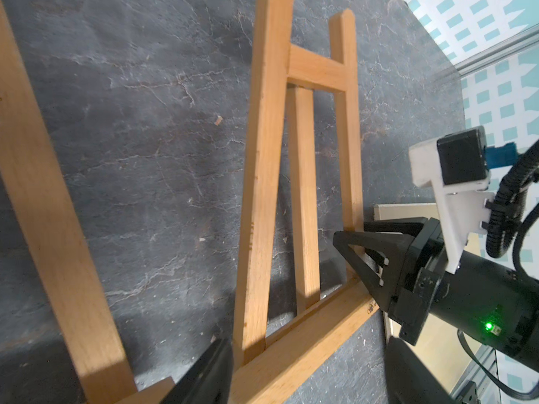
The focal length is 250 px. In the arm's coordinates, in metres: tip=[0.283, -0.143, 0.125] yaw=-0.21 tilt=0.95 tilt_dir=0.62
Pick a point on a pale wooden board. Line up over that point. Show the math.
Pale wooden board: pixel (23, 132)
Where the gripper would land: (197, 311)
Offset right in the picture ≈ -0.090 m
Offset up in the picture ≈ 0.084 m
Picture right, in the arm's axes = (cos(yaw), sin(yaw)) = (cos(-0.21), sin(-0.21)) = (0.978, -0.208)
Picture up, in the arm's axes = (-sin(yaw), cos(yaw)) = (0.208, 0.978)
Move = offset right × picture right + offset up × picture up = -0.090 × (0.978, -0.208) + 0.084 × (0.208, 0.978) = (-0.071, 0.101) m
Target = tip + move = (0.283, -0.143) + (-0.071, 0.101) = (0.212, -0.042) m
Length of the move = √((-0.071)² + 0.101²) = 0.123 m
Lined up already (within 0.02 m)? 0.123 ≥ 0.02, so no
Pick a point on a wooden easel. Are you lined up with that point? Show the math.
Wooden easel: pixel (277, 362)
Where the gripper would land: (197, 311)
Offset right in the picture ≈ 0.037 m
Offset up in the picture ≈ -0.029 m
Picture right, in the arm's axes = (cos(yaw), sin(yaw)) = (cos(-0.21), sin(-0.21)) = (0.978, -0.208)
Picture up, in the arm's axes = (-sin(yaw), cos(yaw)) = (0.208, 0.978)
Move = offset right × picture right + offset up × picture up = 0.037 × (0.978, -0.208) + (-0.029) × (0.208, 0.978) = (0.030, -0.036) m
Target = tip + move = (0.283, -0.143) + (0.030, -0.036) = (0.313, -0.179) m
Length of the move = √(0.030² + (-0.036)²) = 0.047 m
Lined up (within 0.02 m)? 0.047 ≥ 0.02, so no
